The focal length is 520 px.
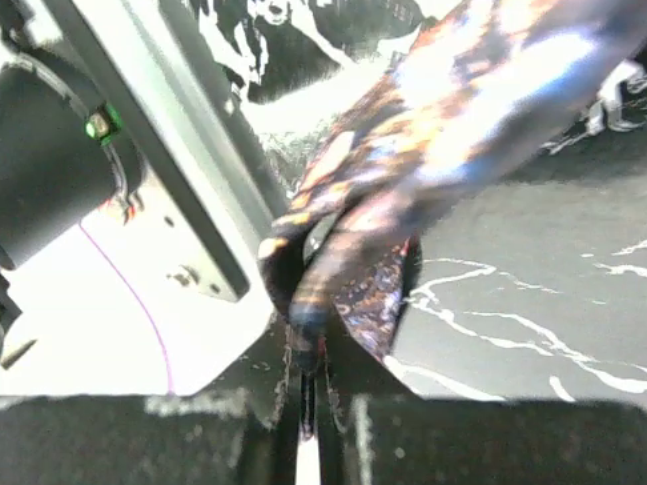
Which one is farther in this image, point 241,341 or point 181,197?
point 241,341

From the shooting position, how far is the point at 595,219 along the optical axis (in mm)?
115

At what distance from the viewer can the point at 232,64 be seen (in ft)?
0.50

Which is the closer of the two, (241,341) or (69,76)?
(69,76)

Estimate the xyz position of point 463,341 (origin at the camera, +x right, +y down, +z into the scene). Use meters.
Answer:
(0.047, 0.033, 0.175)

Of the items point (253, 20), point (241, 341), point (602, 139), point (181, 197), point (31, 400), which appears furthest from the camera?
point (241, 341)

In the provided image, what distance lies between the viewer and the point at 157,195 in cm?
22.2

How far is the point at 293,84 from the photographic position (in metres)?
0.14

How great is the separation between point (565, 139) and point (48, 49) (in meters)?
0.17

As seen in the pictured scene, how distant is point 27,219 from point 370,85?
0.420ft

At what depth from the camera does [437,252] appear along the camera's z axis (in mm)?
153

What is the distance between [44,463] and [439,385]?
18.9 cm

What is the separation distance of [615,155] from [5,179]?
17.3 cm

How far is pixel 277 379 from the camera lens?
8.5 cm

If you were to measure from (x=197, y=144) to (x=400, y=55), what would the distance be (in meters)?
0.10

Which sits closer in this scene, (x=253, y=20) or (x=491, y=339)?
(x=253, y=20)

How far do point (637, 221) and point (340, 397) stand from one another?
7.6 centimetres

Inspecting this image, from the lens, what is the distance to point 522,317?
150 millimetres

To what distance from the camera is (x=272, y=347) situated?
0.330ft

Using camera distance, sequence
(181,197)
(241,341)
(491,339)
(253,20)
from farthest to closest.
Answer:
1. (241,341)
2. (181,197)
3. (491,339)
4. (253,20)

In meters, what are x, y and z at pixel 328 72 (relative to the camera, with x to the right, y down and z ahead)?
(0.001, -0.043, 0.132)

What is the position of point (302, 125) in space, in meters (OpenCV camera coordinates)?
(-0.006, -0.034, 0.151)

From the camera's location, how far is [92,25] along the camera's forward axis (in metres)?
0.18
